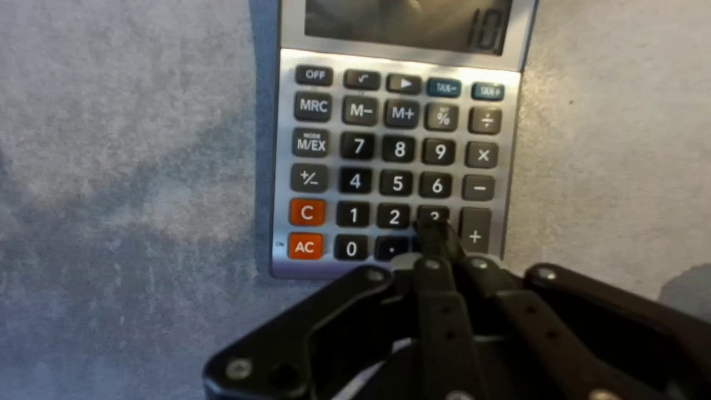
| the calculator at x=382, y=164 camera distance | 16.9 cm |
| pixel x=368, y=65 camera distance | 16.2 cm |
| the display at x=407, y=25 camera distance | 16.1 cm |
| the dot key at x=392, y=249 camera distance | 17.4 cm |
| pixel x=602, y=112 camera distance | 19.7 cm |
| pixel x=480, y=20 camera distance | 16.4 cm |
